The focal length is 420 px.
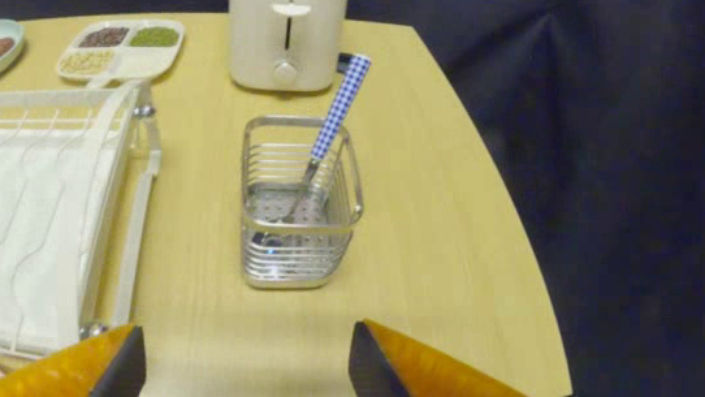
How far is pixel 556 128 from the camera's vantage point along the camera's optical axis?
2.640 ft

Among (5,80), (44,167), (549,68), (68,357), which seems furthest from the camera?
(549,68)

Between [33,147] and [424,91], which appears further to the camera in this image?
[424,91]

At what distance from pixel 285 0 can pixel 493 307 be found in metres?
0.38

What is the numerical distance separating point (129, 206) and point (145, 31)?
35.2 centimetres

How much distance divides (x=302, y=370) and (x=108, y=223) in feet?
0.64

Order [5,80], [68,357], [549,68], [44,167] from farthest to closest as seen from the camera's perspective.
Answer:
[549,68]
[5,80]
[44,167]
[68,357]

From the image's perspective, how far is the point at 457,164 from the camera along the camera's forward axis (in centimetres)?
45.4

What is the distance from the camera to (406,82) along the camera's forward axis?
0.55 m

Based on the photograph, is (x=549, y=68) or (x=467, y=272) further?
(x=549, y=68)

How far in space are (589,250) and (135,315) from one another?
775 millimetres

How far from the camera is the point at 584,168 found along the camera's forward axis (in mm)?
735

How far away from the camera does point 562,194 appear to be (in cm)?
79.7

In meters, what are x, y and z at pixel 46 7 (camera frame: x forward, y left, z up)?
(0.525, 0.530, 0.398)

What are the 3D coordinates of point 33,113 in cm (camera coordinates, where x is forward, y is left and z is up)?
(35.2, 34.4, 10.4)

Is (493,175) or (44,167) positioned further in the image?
(493,175)

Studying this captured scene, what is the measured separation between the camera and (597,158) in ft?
2.29

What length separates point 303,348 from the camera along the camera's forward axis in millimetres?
285

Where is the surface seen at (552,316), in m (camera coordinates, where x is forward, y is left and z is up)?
(0.350, -0.195, -0.128)

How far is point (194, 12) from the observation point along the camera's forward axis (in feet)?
2.06

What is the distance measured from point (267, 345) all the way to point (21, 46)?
564mm

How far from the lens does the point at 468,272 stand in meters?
0.36

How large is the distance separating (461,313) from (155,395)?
0.24 metres
